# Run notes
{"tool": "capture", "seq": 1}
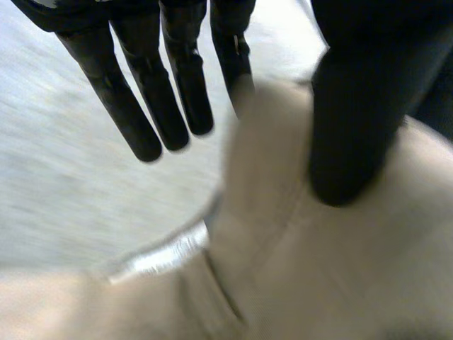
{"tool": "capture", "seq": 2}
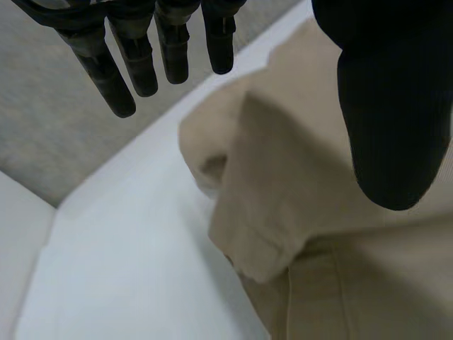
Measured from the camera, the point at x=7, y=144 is 21.6 inches away.
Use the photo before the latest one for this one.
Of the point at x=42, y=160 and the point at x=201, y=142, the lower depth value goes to the point at x=42, y=160.
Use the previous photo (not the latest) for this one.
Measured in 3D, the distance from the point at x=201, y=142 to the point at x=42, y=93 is 15.8 inches.
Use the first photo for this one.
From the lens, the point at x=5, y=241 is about 17.2 inches away.
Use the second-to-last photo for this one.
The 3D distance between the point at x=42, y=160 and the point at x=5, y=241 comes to 6.1 inches.
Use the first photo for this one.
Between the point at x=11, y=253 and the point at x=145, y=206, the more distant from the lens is the point at x=145, y=206.
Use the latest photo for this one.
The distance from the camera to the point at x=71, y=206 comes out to 22.4 inches.
